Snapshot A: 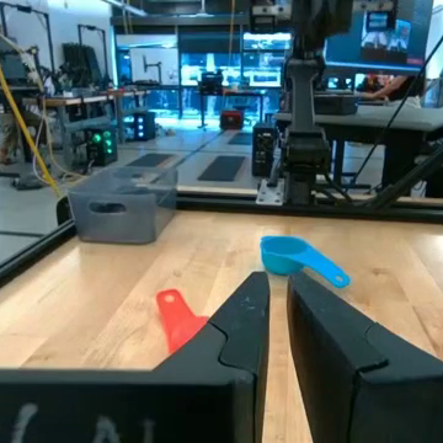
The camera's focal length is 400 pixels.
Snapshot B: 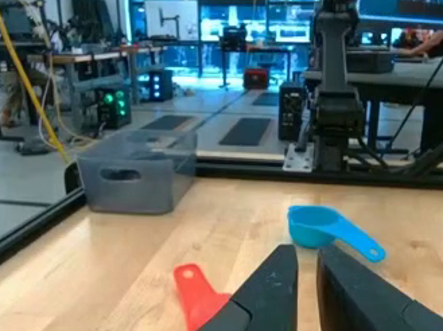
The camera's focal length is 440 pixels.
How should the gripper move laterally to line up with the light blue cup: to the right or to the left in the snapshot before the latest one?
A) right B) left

A

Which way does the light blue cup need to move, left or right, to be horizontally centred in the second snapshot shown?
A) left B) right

A

